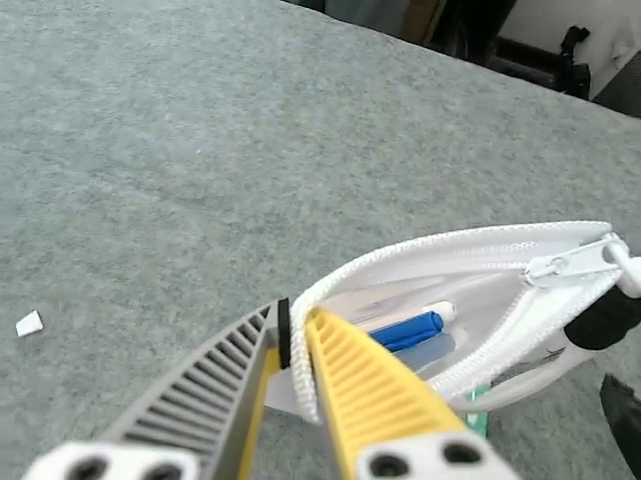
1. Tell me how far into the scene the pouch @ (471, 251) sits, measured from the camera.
15.3 centimetres.
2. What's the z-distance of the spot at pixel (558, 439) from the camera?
31.8 centimetres.
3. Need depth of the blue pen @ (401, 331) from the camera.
15.8 centimetres.
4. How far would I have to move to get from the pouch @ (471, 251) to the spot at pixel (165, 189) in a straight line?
27.2 centimetres.
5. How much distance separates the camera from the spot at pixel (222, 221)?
35.7 centimetres.
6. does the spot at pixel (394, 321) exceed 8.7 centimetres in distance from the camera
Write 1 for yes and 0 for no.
1
